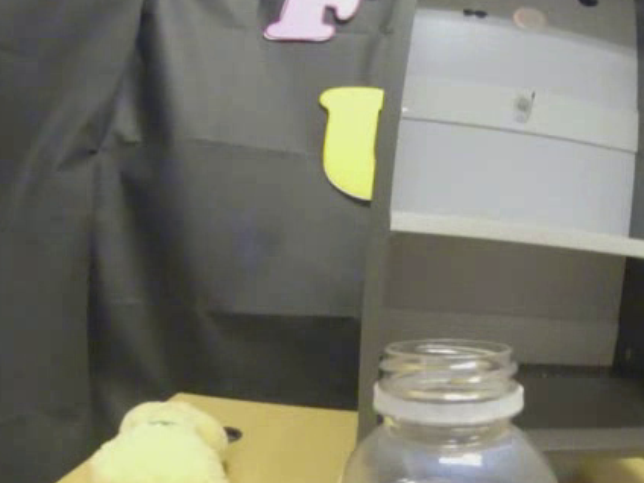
<question>depth from camera for the surface at (546,108)</question>
<answer>about 610 mm</answer>
<question>Estimate the depth separation of the cabinet @ (544,166) relative to the surface at (621,242).</question>
<answer>about 279 mm</answer>
<question>How much distance separates the camera from the surface at (184,138)?</question>
<answer>about 992 mm</answer>
<question>Please tell me the depth of the surface at (249,199) as seen from the camera.</question>
<answer>about 956 mm</answer>
<question>The cabinet @ (544,166) to the surface at (621,242), how far?</question>
<answer>about 309 mm</answer>
<question>Would the surface at (233,113) be more than 600 mm from the camera in this shot? Return a boolean.</question>
<answer>true</answer>
